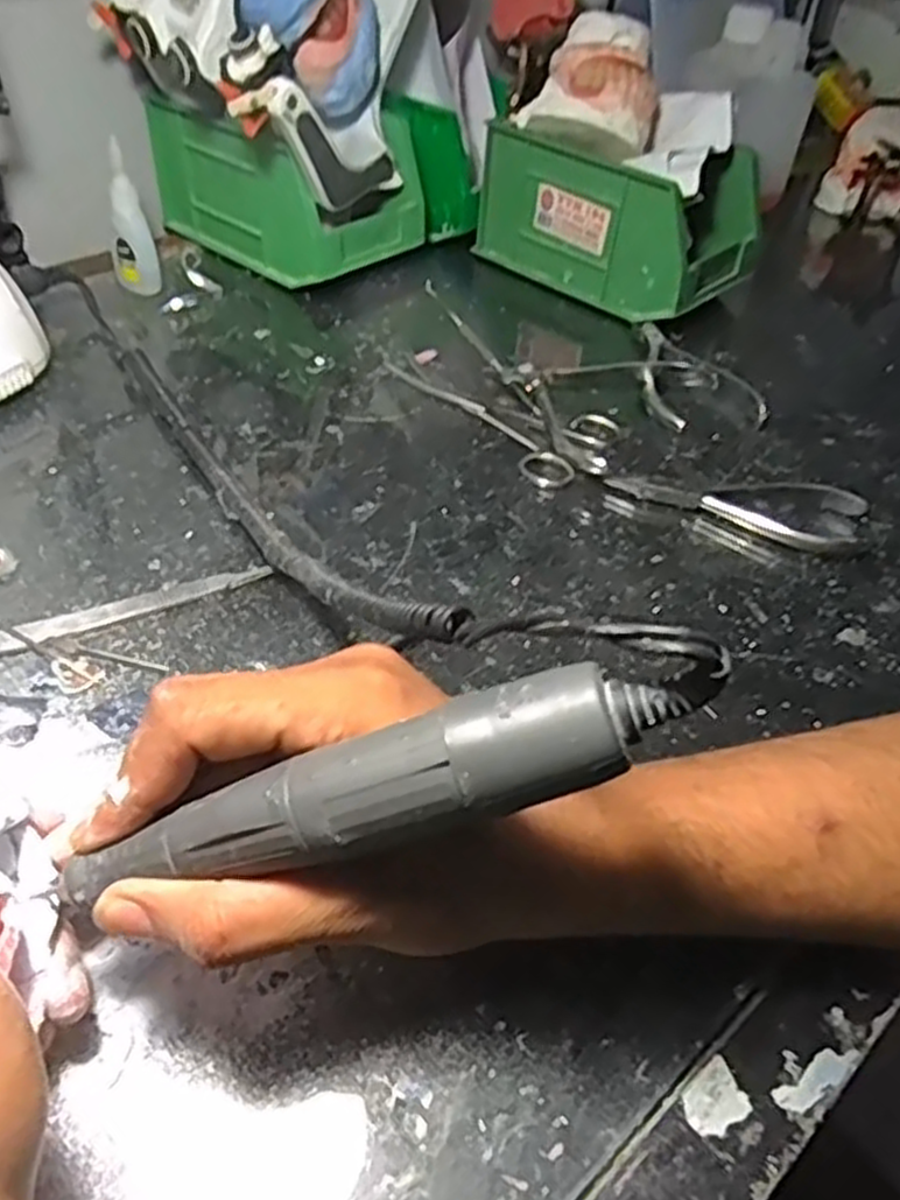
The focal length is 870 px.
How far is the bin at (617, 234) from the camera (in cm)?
59.1
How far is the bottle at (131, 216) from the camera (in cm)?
53.8
